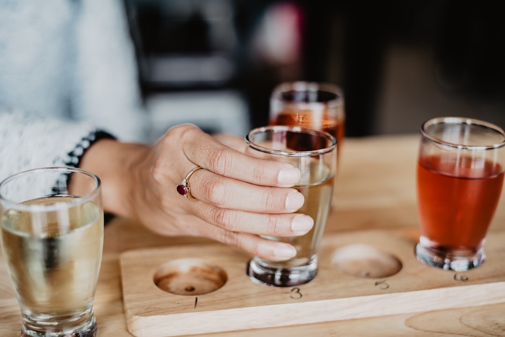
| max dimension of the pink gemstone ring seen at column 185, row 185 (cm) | 2 |
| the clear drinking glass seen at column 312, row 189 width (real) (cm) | 6 |
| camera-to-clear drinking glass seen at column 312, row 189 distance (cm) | 47 |
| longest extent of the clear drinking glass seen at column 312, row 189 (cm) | 10 |
